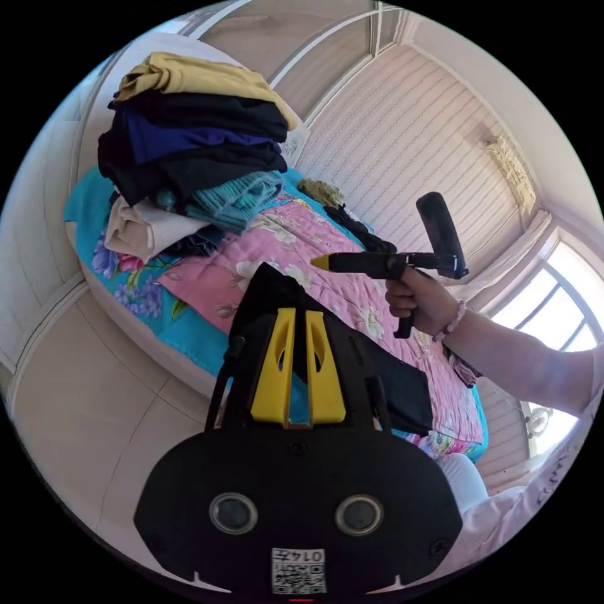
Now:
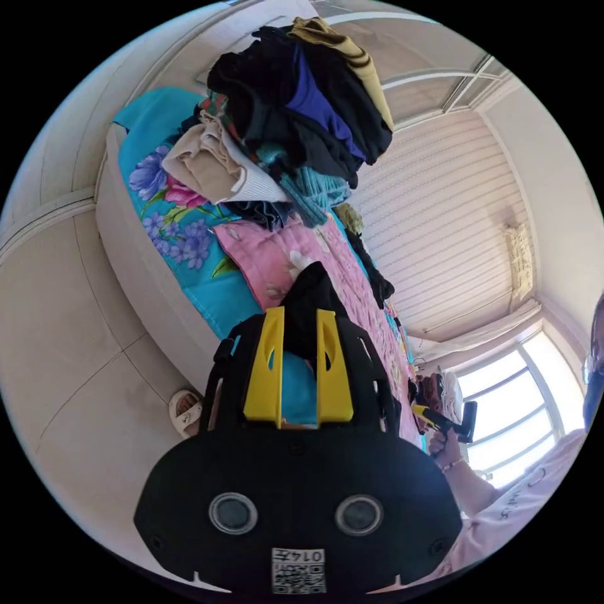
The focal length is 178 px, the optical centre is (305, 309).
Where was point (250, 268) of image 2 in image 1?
[196, 299]
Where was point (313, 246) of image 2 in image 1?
[267, 246]
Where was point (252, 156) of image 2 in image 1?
[159, 206]
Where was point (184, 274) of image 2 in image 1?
[154, 324]
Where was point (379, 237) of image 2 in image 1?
[365, 200]
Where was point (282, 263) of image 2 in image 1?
[228, 280]
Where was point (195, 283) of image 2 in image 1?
[162, 328]
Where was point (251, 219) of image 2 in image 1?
[188, 255]
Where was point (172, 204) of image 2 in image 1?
[127, 273]
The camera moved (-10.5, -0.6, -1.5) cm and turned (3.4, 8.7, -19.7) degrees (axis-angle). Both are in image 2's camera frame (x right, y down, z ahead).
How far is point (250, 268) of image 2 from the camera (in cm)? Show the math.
Match in image 1: (196, 299)
Lens distortion: too large to triangulate
Estimated depth ≈ 21.6 cm
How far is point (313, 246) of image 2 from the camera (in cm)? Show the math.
Match in image 1: (267, 246)
Lens distortion: small
Corrected for the turn = (267, 246) rotated by (-3.4, -8.7, 19.7) degrees = (262, 242)
Shift in x = 262 − 313 = -51 px
Pixels from centre = 262 − 305 = -43 px
Depth = (focal length × move right − pixels from centre × move ahead) / shift = (178 × (-10.5) − (-43) × (-1.5)) / (-51) = (-1869 − 64.5) / (-51) = -1933.5 / (-51) = 37.9 cm
